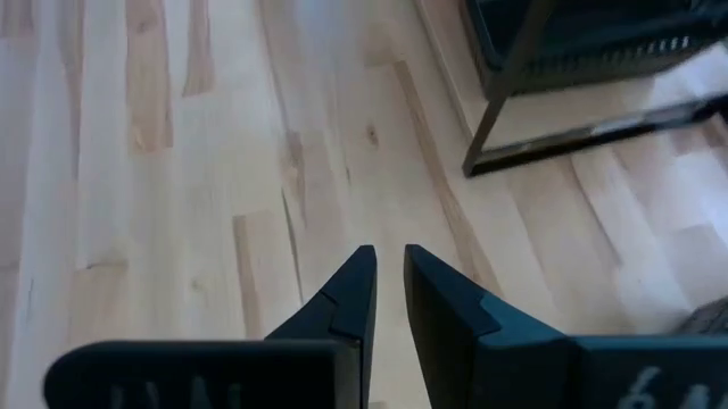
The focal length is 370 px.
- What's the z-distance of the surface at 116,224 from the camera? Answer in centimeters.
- Close to 30.8 centimeters.
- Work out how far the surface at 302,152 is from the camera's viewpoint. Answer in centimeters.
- The depth is 32.0 centimeters.
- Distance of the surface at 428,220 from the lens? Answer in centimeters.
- Roughly 29.1 centimeters from the viewpoint.
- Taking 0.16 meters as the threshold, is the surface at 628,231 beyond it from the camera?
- yep
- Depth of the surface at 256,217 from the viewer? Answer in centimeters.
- I'd say 30.2 centimeters.
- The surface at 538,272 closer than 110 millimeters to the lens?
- nope
